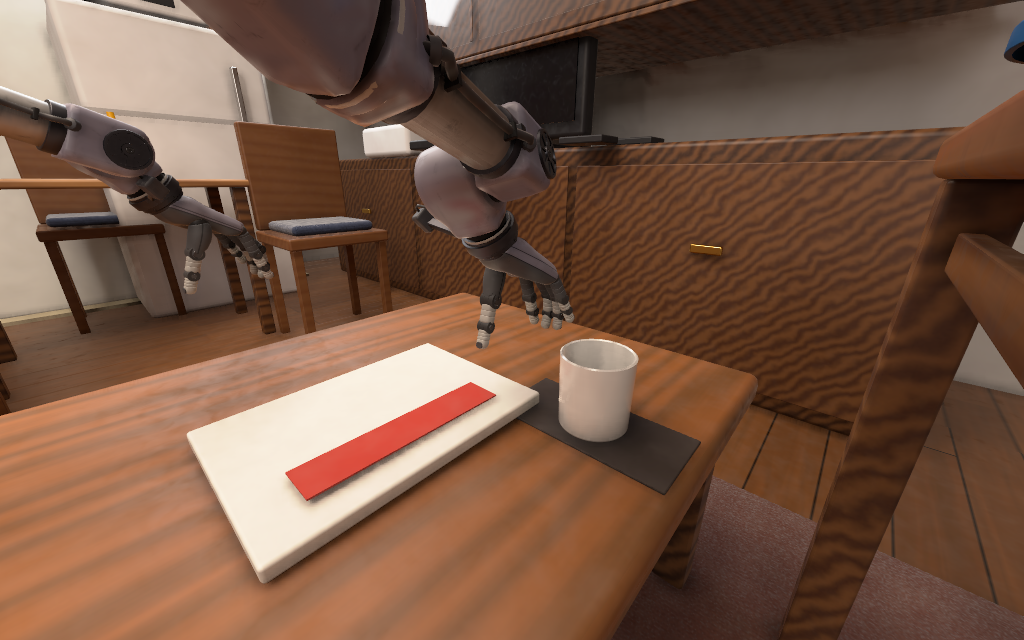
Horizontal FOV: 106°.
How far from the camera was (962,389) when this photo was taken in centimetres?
145.3

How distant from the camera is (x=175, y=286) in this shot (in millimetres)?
2126

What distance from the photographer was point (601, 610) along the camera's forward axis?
28.3 centimetres

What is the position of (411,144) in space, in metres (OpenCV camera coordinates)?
(-0.456, -0.796, 1.763)

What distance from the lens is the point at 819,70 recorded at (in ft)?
5.094

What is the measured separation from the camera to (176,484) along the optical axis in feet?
1.291

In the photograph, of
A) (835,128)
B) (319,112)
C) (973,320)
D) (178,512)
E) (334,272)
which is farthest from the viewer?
(319,112)

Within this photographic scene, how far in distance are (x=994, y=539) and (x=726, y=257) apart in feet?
2.860

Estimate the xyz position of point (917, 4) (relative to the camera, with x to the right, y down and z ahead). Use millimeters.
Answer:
(1219, -948, 1168)

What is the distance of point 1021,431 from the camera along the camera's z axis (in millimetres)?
1211

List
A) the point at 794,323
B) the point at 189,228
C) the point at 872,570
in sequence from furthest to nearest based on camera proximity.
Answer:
the point at 794,323, the point at 872,570, the point at 189,228

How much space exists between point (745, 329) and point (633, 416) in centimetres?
98.7

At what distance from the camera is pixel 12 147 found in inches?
72.44

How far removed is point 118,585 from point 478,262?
1.836m

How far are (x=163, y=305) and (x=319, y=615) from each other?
255.9 centimetres

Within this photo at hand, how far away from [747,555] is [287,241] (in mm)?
1749

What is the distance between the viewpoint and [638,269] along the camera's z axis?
1.470 meters

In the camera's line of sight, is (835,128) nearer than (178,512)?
No

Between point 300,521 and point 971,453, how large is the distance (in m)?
1.701

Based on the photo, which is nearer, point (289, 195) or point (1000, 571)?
point (1000, 571)

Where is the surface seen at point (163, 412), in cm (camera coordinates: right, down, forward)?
(-46.0, 12.2, 51.3)

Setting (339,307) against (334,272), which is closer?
(339,307)

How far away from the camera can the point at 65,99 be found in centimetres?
205.9
